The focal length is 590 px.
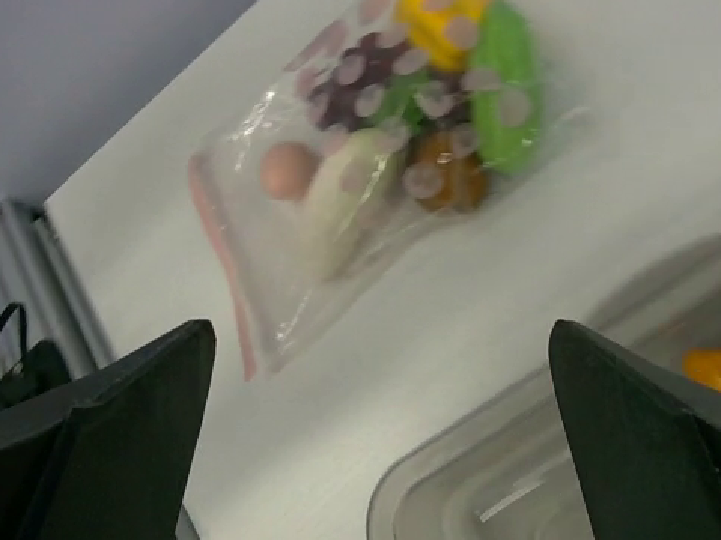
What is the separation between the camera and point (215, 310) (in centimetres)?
52.7

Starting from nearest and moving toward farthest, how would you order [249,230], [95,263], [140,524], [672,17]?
[140,524] < [672,17] < [249,230] < [95,263]

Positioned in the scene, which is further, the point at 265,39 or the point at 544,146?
the point at 265,39

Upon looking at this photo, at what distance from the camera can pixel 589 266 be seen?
412 millimetres

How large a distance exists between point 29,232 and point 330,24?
41.2 centimetres

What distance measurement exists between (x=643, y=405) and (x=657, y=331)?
0.25m

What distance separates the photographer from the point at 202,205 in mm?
574

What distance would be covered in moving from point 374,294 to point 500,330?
105 mm

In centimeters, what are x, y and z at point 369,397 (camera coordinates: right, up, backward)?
(0.7, -9.6, -44.5)

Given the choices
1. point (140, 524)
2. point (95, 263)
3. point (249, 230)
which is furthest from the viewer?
point (95, 263)

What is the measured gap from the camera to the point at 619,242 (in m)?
0.41

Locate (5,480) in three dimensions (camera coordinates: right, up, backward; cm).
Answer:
(-4.2, -2.5, -7.1)

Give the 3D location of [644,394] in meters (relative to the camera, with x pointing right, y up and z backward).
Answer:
(0.046, -0.020, -0.094)

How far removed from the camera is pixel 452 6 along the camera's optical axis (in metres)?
0.42

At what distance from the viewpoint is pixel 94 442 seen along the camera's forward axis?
3.59 inches

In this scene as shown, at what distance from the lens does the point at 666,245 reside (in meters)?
0.40

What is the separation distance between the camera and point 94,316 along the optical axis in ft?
1.93

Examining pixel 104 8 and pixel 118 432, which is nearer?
pixel 118 432

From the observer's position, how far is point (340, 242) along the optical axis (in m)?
0.47

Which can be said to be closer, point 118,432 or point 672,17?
point 118,432

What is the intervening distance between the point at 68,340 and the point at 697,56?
603 millimetres

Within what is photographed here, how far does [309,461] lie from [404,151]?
0.791 ft

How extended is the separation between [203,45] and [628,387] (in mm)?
707
